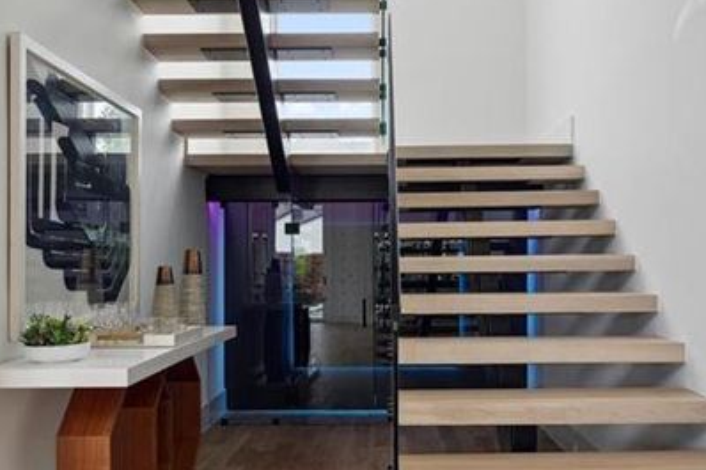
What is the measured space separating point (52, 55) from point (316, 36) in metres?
1.76

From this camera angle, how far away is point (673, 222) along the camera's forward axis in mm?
3375

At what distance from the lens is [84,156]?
360 cm

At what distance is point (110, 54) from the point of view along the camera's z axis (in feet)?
13.3

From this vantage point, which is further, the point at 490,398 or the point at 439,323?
the point at 439,323

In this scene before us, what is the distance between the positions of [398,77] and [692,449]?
4471 millimetres

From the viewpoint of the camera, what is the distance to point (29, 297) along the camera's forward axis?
3.11 metres

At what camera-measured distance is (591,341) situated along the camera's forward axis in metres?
3.22

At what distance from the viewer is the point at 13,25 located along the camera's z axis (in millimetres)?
3029

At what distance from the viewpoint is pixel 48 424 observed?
11.1 feet

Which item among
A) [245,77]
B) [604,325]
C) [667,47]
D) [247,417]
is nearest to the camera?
[667,47]

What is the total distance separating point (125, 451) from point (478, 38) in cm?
470

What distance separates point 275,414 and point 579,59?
3.30m

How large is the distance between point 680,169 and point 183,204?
3193 millimetres

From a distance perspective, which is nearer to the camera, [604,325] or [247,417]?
[604,325]

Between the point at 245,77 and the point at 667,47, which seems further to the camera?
the point at 245,77

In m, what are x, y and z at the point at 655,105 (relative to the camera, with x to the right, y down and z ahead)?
(1.29, -0.55, 3.63)

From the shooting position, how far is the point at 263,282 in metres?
6.35

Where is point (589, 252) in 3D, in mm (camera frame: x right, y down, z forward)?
(1279, 96, 4597)

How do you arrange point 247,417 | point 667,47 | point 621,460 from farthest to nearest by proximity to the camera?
point 247,417, point 667,47, point 621,460

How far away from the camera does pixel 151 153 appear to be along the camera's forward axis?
471 centimetres

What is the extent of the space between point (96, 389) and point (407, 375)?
2.72 metres

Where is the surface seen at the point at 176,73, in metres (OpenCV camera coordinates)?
(-0.99, -0.91, 4.86)
